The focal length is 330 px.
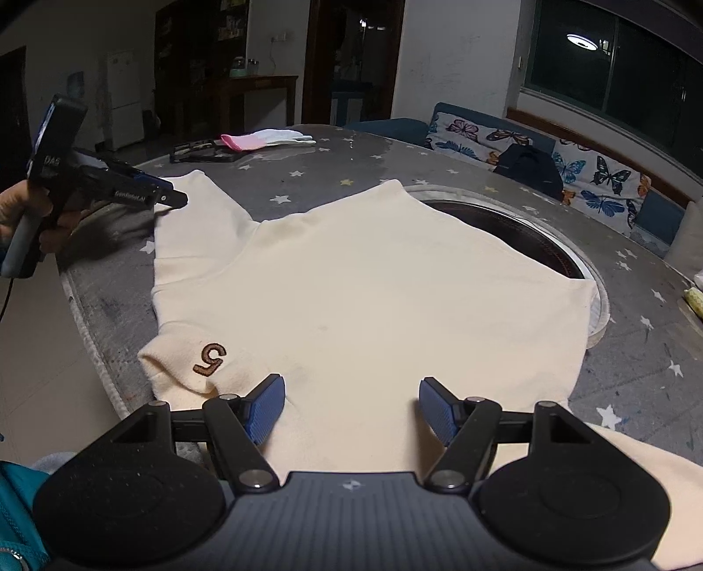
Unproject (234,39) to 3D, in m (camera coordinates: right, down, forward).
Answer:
(-1.207, -2.770, 2.404)

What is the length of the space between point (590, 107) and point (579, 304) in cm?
265.1

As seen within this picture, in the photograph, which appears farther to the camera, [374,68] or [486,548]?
[374,68]

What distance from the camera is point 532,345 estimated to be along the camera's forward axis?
21.0cm

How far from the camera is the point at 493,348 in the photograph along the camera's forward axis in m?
0.205

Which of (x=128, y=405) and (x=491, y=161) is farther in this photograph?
(x=491, y=161)

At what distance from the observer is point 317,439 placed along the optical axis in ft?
0.482

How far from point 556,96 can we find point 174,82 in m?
4.217

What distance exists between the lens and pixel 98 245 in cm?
26.7

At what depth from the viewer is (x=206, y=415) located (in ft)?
0.269

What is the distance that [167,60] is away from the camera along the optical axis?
9.484ft

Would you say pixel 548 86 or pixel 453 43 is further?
pixel 548 86

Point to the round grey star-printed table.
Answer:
[637,352]

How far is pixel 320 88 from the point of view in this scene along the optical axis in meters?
2.404

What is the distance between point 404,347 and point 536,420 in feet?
0.406

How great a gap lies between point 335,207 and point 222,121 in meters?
2.301

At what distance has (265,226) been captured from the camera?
0.274m

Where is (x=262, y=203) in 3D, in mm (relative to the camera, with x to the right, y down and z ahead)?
(-100, -115, 350)
